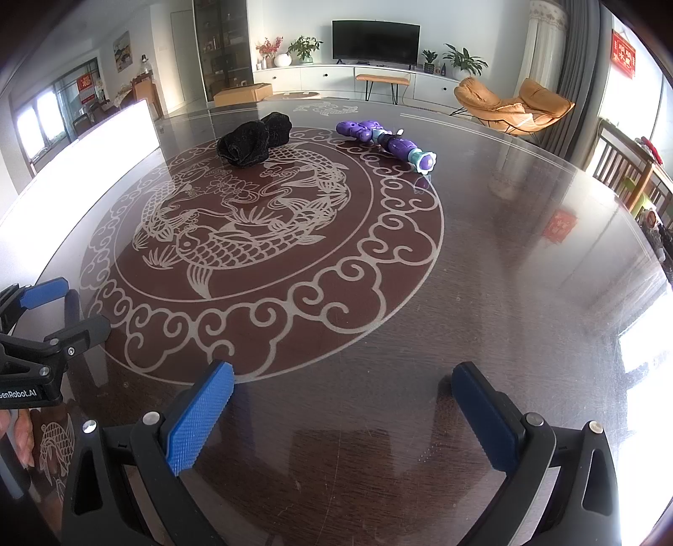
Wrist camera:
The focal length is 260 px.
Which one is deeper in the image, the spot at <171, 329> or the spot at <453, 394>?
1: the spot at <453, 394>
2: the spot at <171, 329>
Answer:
2: the spot at <171, 329>
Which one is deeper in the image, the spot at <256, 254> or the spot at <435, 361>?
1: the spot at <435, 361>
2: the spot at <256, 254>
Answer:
2: the spot at <256, 254>
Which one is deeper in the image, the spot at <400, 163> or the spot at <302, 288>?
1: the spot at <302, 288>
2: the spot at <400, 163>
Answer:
2: the spot at <400, 163>
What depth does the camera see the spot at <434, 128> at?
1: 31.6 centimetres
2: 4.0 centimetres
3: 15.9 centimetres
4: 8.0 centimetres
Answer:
1: 31.6 centimetres
